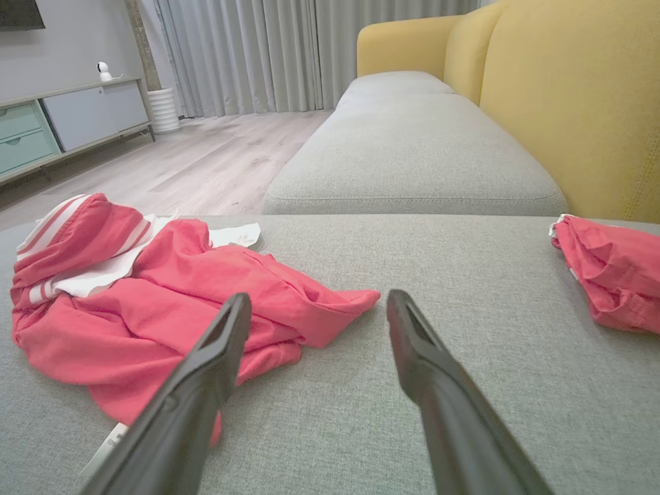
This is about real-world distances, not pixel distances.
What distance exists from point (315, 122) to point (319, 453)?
312.8 cm

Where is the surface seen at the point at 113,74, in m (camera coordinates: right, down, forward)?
(-1.857, -1.483, 2.882)

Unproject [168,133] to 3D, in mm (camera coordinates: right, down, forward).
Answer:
(-1542, -1086, 3243)

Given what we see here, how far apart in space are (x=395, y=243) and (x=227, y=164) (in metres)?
1.973

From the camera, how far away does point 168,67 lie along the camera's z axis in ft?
11.808

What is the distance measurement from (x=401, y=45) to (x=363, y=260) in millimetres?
2718

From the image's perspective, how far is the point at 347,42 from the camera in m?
3.361

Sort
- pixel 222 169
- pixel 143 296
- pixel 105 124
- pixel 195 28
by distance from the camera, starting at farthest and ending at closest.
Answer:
pixel 195 28
pixel 105 124
pixel 222 169
pixel 143 296

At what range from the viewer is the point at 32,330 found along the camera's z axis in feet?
0.763

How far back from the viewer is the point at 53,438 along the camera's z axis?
0.193 meters

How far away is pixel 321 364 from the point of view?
226mm

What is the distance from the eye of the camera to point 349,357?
0.756ft

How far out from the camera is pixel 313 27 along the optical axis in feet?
10.980

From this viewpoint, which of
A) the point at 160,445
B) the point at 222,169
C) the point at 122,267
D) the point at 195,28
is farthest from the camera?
the point at 195,28

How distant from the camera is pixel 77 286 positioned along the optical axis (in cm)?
26.8

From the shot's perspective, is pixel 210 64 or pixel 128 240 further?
pixel 210 64

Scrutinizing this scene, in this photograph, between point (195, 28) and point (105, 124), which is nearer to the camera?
point (105, 124)

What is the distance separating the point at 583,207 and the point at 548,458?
56.5 cm

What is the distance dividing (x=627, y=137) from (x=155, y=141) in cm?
321.4

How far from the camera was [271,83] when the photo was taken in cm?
363.2

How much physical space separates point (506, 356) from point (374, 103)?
1.205m

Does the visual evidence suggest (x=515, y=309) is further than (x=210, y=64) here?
No

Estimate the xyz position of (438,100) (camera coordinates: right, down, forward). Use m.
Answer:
(0.395, -0.535, 1.291)
